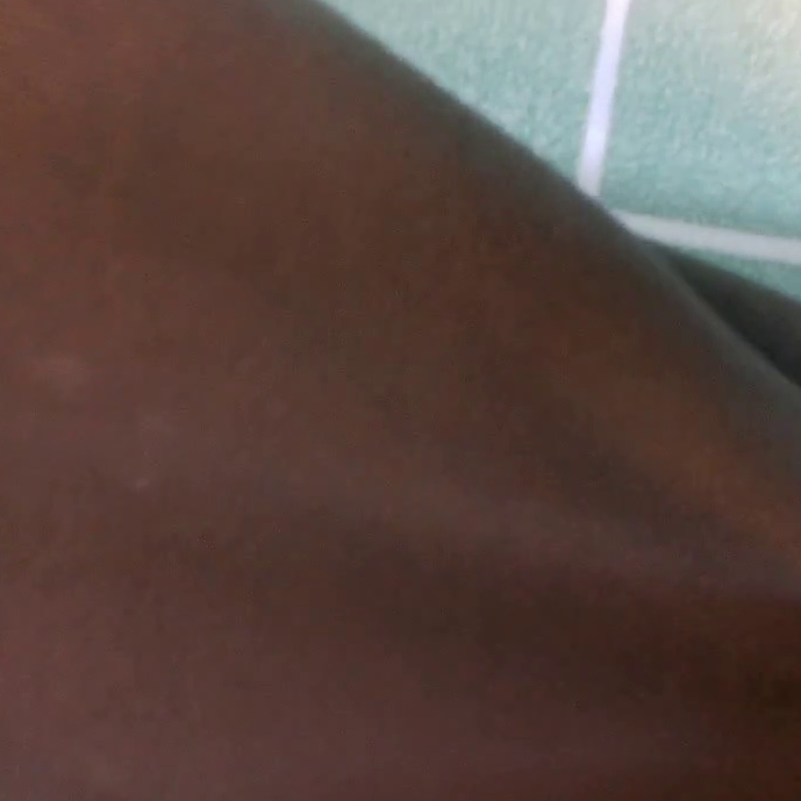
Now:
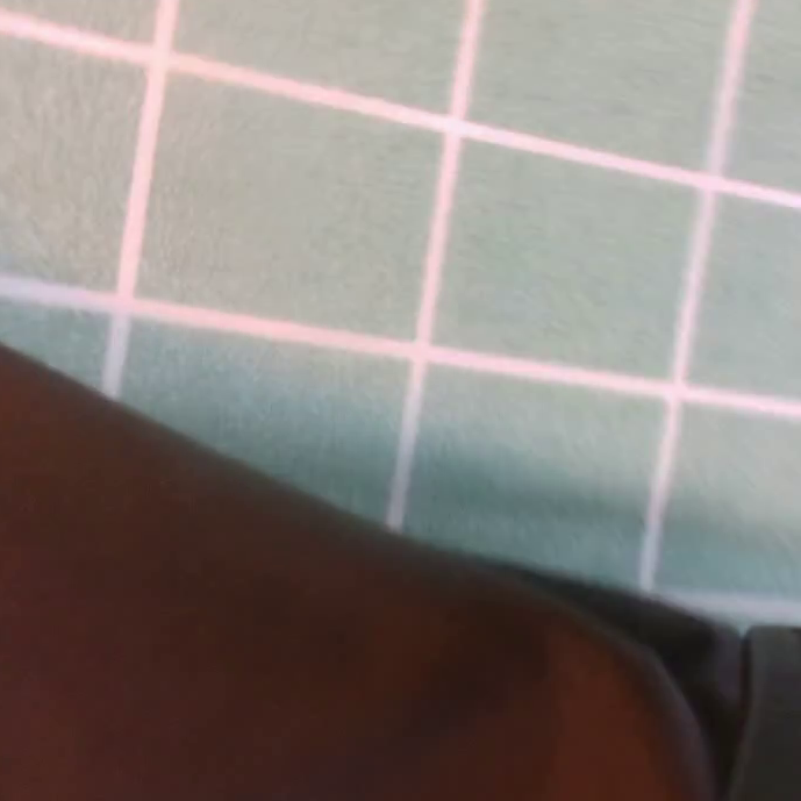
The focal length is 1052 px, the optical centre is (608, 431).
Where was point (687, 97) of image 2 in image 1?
out of view
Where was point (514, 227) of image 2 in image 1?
out of view
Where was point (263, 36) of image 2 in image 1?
out of view
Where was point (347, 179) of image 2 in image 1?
out of view
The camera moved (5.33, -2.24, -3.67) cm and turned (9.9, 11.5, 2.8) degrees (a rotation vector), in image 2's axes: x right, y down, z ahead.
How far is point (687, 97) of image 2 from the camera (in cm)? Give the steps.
In image 1: out of view, so can't triangulate
Estimated depth ≈ 18.9 cm
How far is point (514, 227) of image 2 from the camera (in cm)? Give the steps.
In image 1: out of view, so can't triangulate
Estimated depth ≈ 18.3 cm
